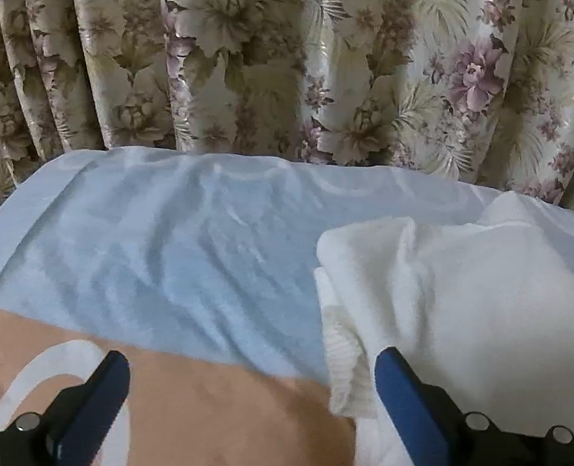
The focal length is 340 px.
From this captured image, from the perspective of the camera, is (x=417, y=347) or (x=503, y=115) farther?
(x=503, y=115)

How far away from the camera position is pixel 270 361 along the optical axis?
19.0cm

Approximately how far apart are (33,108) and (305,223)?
55.8cm

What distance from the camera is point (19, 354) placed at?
167mm

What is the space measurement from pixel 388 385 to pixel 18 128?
2.466 ft

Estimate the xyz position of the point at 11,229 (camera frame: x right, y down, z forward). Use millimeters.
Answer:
(-260, -8, 248)

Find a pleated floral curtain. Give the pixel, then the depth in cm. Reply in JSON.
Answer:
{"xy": [249, 30], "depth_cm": 48.0}

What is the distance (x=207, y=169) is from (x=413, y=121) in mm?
399

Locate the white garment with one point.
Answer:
[483, 313]

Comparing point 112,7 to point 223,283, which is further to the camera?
point 112,7

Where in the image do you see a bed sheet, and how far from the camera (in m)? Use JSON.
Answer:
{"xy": [149, 246], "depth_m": 0.251}

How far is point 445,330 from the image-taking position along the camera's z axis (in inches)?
5.85

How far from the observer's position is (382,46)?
48.5 cm

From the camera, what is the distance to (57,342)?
0.180m

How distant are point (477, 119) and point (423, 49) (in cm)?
14.6

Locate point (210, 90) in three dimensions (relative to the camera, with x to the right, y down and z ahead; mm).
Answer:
(-108, -211, 464)

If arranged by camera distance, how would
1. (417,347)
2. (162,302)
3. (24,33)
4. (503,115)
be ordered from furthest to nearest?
(503,115)
(24,33)
(162,302)
(417,347)

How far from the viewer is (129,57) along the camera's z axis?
485 millimetres

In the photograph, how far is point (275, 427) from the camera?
160mm

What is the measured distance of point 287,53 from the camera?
0.523m
